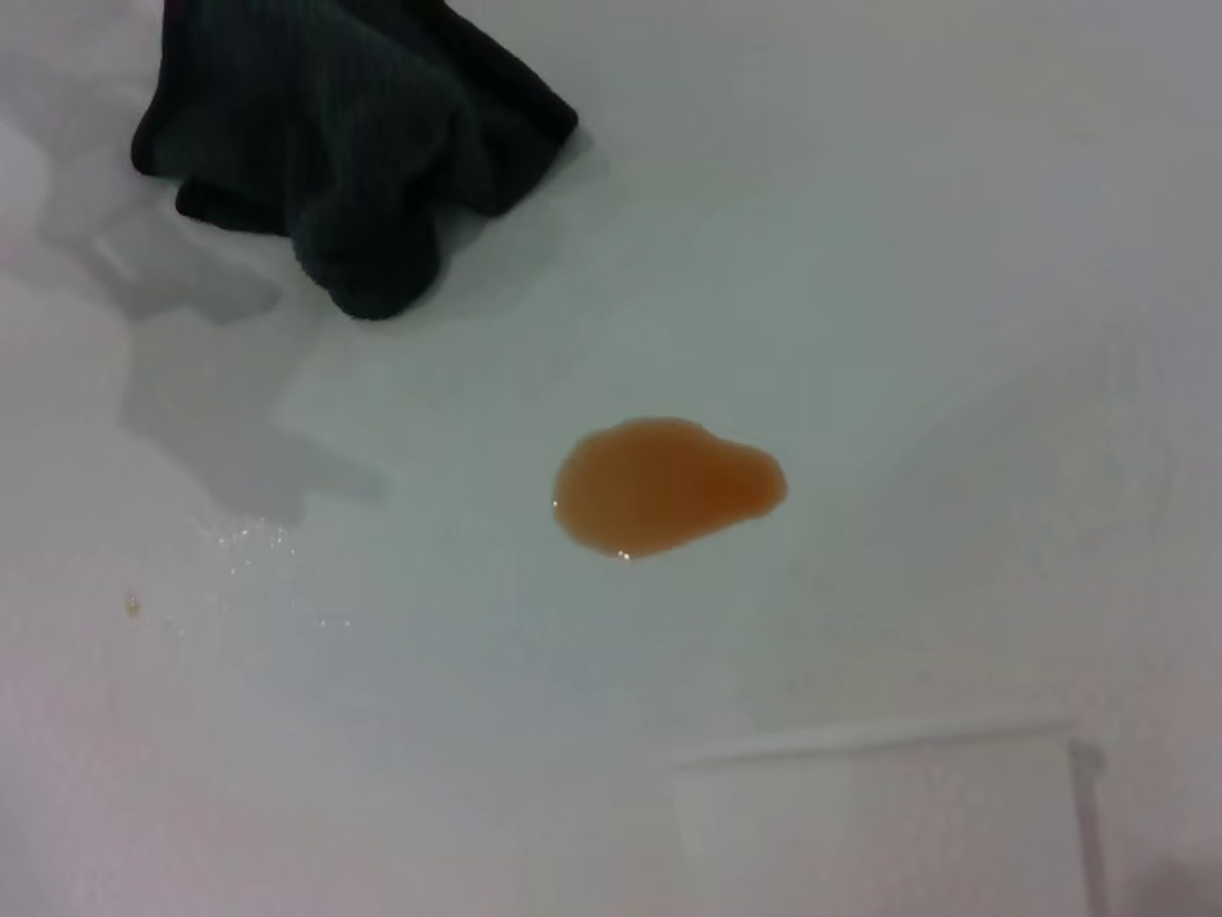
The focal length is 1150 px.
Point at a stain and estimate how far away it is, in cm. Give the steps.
Pixel: (646, 486)
Opposite edges: (556, 518), (752, 448)
Size in the image = sqrt((752 - 556)^2 + (518 - 448)^2) = 208 px
True size: about 4.5 cm
Distance = focal length * true size / size in the image = 1150 * 4.5 / 208 = 24.9 cm
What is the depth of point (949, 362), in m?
0.254
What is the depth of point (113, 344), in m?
0.288
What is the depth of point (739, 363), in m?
0.261
